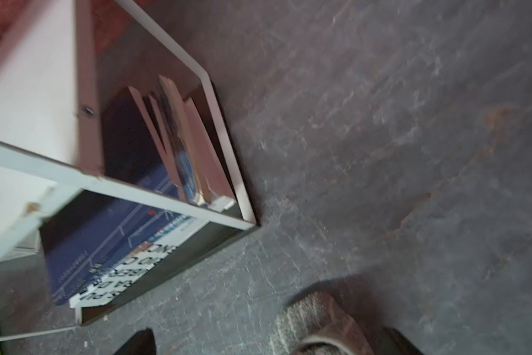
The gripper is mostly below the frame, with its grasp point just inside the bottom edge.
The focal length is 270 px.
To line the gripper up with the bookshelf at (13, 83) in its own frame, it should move 193 mm left and 66 mm up.
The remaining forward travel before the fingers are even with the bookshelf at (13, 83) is 154 mm.
